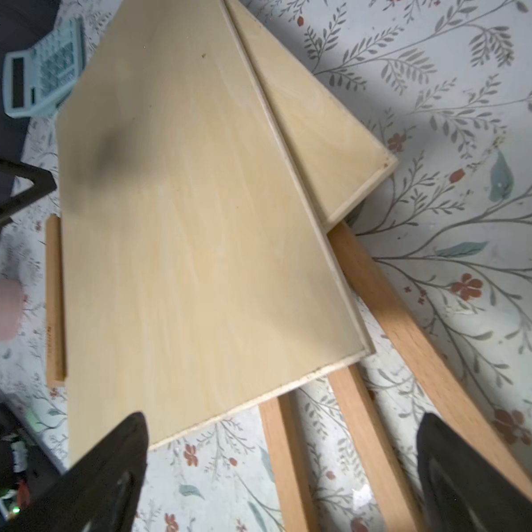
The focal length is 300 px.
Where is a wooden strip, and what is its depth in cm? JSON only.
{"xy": [285, 442], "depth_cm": 21.0}
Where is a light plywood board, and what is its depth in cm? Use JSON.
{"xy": [211, 313], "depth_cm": 20.0}
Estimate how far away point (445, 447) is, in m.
0.079
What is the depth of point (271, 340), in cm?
17.1
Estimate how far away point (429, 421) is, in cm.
8.8
